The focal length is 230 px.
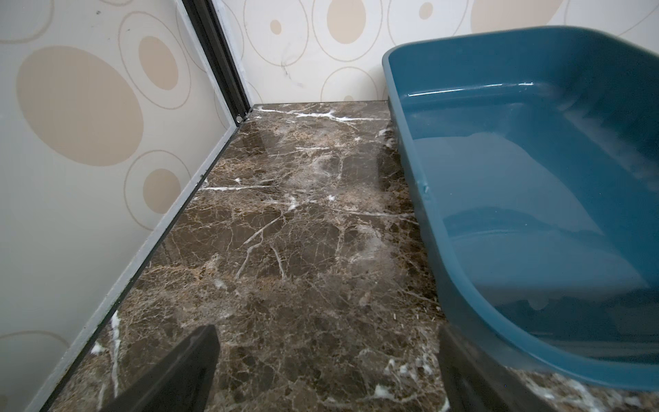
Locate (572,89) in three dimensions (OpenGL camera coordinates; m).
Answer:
(0.310, 0.137, -0.290)

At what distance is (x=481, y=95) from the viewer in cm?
33.3

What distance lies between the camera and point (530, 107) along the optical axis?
309 millimetres

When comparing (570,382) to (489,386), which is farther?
(570,382)

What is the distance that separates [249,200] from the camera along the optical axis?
0.878 ft

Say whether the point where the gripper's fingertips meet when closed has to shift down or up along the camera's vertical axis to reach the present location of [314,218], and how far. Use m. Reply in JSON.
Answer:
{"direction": "up", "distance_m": 0.038}

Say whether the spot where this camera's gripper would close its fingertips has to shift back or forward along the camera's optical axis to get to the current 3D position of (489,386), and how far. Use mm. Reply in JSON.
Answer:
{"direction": "back", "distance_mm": 30}

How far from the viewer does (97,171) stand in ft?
0.804

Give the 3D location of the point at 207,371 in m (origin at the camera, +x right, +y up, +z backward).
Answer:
(-0.045, -0.059, -0.087)

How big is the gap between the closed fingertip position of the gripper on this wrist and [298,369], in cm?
8.7

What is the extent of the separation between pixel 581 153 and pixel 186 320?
1.355ft

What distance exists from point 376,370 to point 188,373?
12.1 cm

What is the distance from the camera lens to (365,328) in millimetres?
169

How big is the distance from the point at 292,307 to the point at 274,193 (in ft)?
0.419

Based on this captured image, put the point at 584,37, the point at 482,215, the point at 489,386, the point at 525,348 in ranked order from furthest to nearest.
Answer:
the point at 584,37 > the point at 482,215 > the point at 525,348 > the point at 489,386

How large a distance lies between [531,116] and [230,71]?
45.6cm

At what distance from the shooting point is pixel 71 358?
0.745 ft

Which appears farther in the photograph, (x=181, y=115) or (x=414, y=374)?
(x=181, y=115)

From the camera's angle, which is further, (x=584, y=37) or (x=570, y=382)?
(x=584, y=37)

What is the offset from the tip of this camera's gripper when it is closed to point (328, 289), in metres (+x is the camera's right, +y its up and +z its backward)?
(0.002, -0.014, -0.096)

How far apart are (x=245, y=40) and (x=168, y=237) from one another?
32.1 cm

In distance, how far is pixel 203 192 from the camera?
285 mm

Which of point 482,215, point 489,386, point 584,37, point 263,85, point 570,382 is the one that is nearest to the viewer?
point 489,386

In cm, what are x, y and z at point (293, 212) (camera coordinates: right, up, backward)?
(-3.6, -0.6, -24.8)

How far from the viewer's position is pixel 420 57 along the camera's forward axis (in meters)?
0.313

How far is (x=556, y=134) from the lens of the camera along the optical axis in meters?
0.267

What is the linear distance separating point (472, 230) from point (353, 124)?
0.210m
